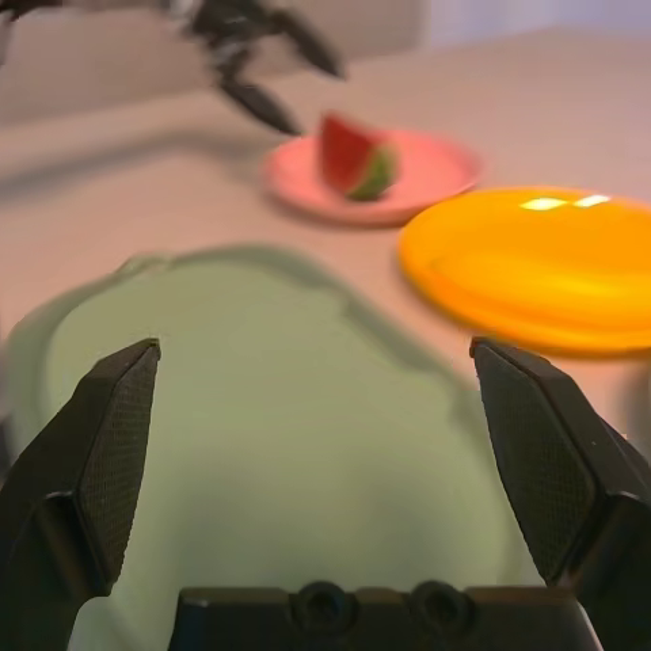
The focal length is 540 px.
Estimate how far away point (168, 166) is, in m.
0.520
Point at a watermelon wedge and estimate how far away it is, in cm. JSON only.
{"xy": [356, 155], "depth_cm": 41.0}
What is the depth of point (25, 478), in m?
0.080
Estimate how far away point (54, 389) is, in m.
0.277
